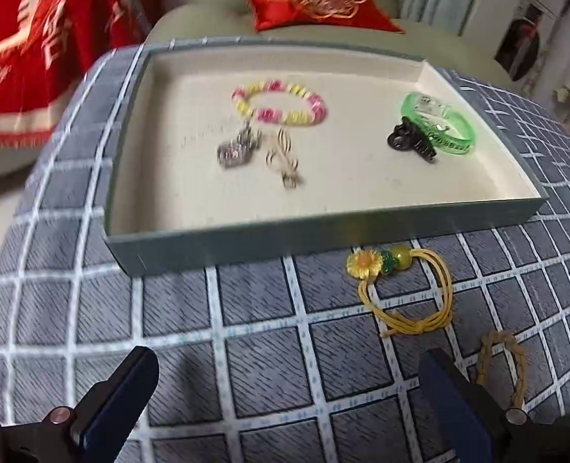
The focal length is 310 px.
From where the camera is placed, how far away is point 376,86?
0.285 meters

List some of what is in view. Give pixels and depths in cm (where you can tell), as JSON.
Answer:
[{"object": "gold bunny clip", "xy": [282, 157], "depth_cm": 19.6}, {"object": "silver heart charm", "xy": [236, 149], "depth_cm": 19.1}, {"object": "yellow sunflower cord bracelet", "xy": [404, 292]}, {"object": "grey tray", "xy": [324, 237], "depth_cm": 14.9}]

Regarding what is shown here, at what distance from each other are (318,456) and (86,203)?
0.190 m

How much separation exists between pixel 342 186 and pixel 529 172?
165mm

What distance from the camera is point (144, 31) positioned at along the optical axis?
1.889 feet

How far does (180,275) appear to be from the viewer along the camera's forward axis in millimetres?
147

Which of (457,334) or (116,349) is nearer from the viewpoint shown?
(116,349)

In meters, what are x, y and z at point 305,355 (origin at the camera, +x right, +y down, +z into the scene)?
(0.009, 0.055, 0.130)

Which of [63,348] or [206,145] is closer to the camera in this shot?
[63,348]

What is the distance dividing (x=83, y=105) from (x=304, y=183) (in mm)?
212

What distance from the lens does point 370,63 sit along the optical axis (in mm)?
285

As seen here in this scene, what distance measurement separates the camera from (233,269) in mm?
152

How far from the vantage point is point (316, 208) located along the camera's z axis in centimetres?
17.7

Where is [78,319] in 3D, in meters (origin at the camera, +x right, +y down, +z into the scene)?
(-0.105, 0.042, 0.128)

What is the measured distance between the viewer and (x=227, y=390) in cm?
11.8

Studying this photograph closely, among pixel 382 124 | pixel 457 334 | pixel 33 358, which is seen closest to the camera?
pixel 33 358

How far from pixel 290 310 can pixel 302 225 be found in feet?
0.132

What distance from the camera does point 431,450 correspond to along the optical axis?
0.349 ft
